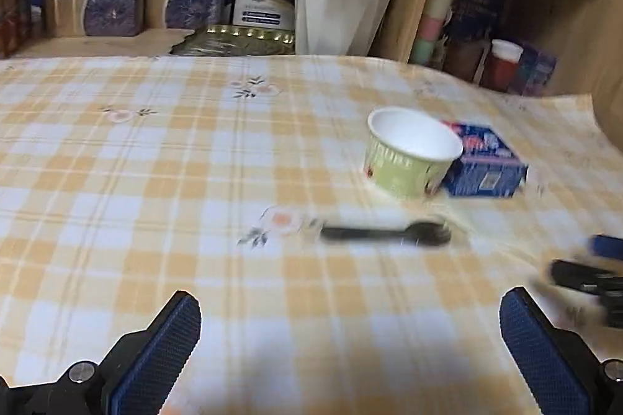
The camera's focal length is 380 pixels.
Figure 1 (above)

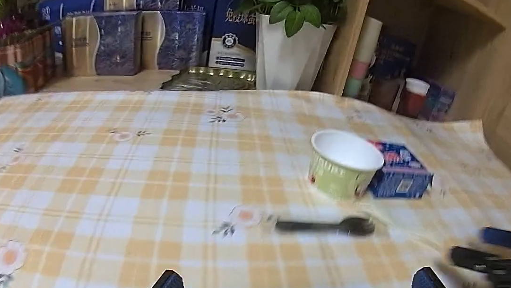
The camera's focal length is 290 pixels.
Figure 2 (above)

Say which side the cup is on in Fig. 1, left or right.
right
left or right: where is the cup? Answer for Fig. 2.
right
